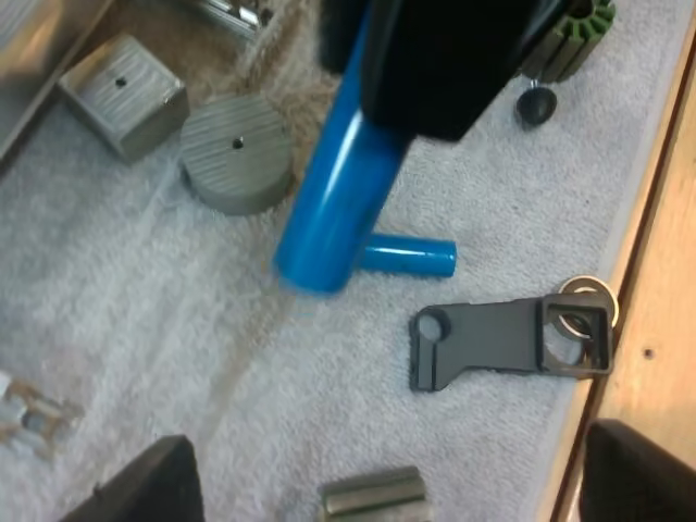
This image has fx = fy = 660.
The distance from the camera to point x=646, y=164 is 0.353 metres.
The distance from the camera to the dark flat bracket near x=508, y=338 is 0.305 metres.
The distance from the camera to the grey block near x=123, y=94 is 0.296 metres.
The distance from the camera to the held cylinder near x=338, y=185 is 0.134 metres.
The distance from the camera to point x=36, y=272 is 0.300 metres.
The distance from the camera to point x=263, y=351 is 0.303 metres.
